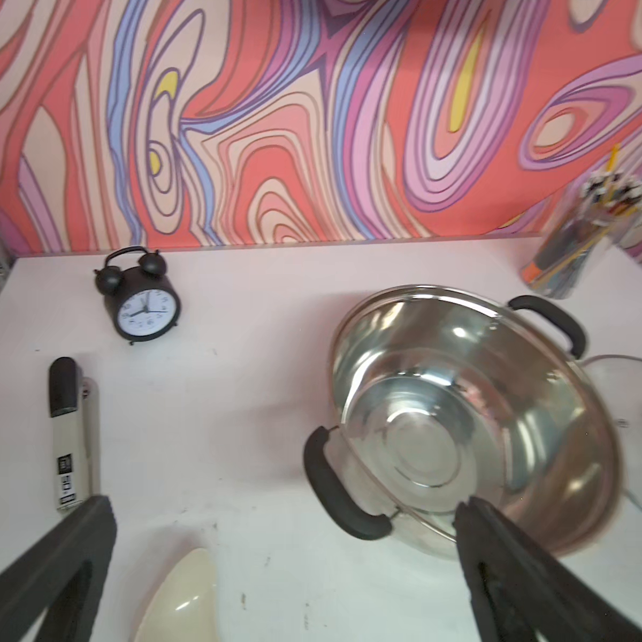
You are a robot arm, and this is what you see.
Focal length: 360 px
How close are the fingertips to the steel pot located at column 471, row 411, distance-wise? 16.7in
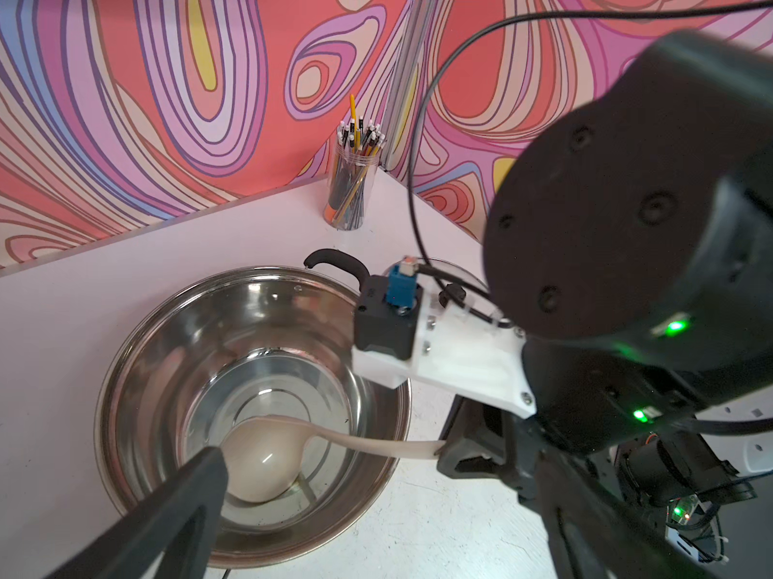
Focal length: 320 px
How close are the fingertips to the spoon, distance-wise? 12.4in
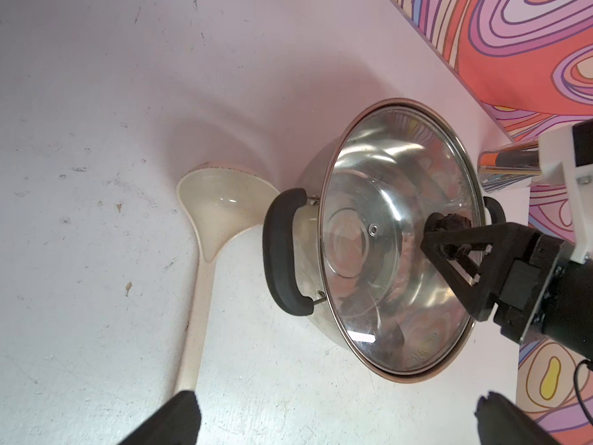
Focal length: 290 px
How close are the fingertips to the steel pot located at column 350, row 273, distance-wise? 11.5in
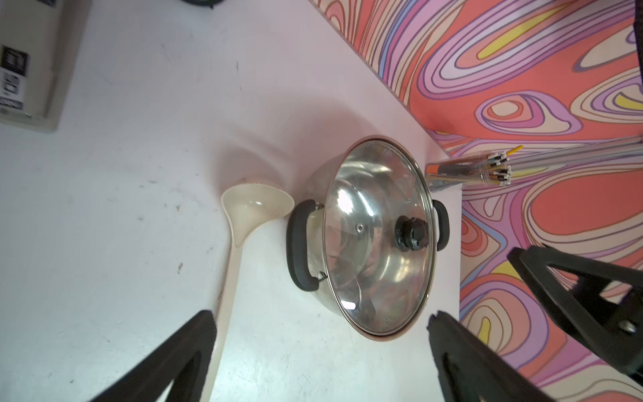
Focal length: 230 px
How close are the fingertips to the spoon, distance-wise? 9.1in
